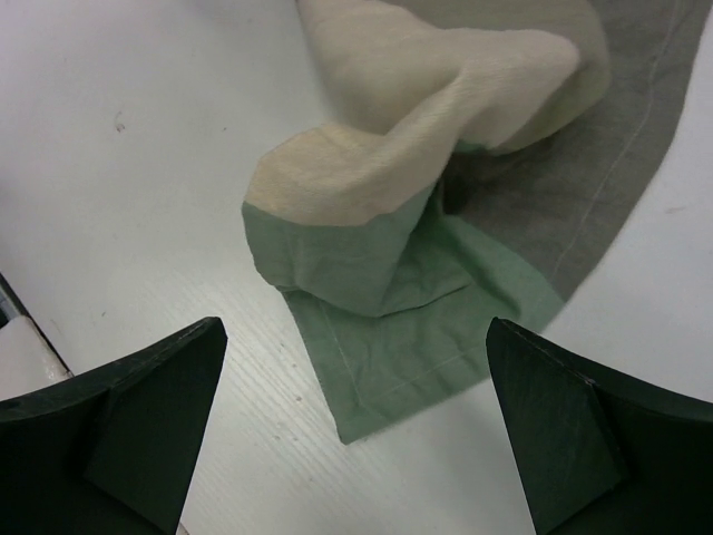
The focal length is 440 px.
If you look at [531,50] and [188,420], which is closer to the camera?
[188,420]

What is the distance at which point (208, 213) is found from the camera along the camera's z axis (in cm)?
30.9

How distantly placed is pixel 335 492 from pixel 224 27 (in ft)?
1.116

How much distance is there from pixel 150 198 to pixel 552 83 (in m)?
0.268

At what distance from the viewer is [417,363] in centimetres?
26.9

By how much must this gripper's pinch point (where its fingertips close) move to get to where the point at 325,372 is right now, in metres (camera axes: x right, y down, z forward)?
(-0.017, 0.046, 0.126)

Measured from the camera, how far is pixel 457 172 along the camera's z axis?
0.282m

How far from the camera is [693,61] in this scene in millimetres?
286

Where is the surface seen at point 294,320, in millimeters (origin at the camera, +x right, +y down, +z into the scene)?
(-38, 36, 287)

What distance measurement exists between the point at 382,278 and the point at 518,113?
0.098 meters

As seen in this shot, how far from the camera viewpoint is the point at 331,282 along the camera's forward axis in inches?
8.41

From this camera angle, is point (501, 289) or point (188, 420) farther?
point (501, 289)

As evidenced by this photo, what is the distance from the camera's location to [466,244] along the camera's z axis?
27.0 cm

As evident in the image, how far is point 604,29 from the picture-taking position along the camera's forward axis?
11.71 inches

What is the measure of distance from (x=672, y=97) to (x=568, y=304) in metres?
0.155

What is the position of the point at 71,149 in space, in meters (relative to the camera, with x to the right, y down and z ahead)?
(-0.216, -0.089, 0.335)

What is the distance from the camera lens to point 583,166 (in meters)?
0.281

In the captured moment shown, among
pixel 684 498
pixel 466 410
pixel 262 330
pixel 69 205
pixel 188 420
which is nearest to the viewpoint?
pixel 684 498

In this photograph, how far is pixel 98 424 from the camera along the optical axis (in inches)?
3.10

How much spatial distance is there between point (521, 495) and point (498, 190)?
0.603 feet

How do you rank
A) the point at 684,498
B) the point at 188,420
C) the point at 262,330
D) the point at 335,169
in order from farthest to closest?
the point at 262,330 → the point at 335,169 → the point at 188,420 → the point at 684,498

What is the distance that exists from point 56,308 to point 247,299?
14.3 centimetres

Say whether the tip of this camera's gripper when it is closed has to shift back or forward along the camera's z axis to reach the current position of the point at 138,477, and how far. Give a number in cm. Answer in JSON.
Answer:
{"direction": "back", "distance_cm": 5.6}

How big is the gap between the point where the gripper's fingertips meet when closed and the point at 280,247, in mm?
59

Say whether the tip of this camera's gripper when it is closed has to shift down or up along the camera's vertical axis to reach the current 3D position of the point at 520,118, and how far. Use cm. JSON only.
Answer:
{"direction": "up", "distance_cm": 8.4}

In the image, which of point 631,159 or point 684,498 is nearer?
point 684,498

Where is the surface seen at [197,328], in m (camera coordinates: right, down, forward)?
(-0.046, 0.019, 0.131)
